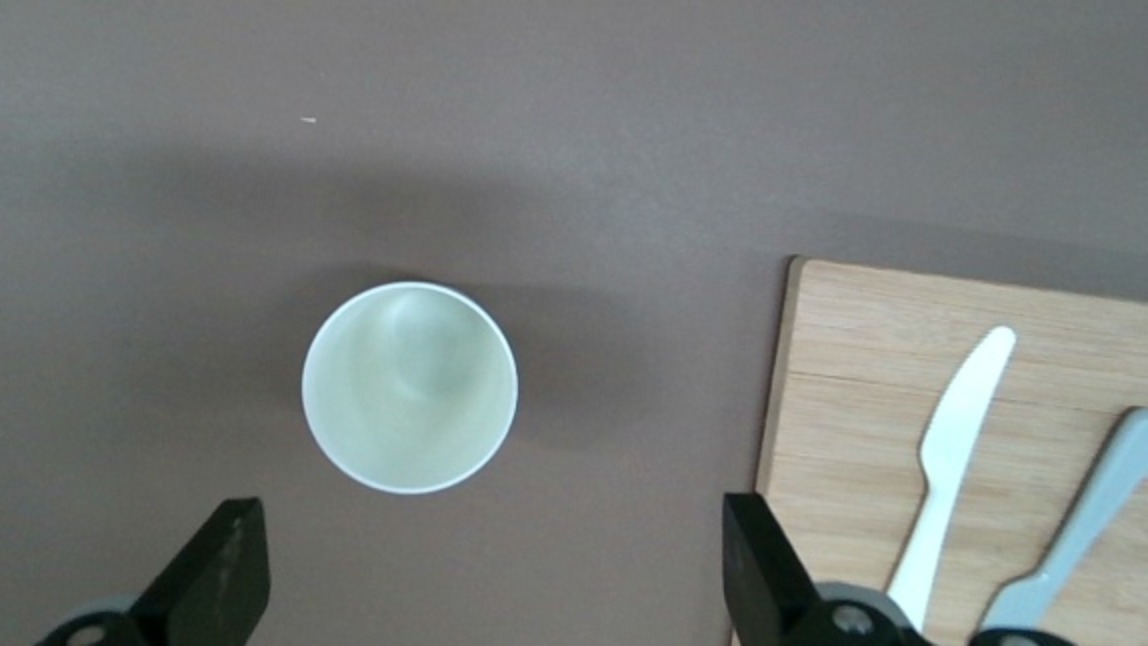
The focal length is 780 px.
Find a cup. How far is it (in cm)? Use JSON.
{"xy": [411, 387], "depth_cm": 35.4}
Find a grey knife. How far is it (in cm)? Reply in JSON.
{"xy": [1087, 515], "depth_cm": 35.3}
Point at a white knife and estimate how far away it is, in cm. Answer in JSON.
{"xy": [949, 457], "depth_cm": 35.0}
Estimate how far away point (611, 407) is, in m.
0.360
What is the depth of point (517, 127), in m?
0.353
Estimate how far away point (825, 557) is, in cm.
35.2
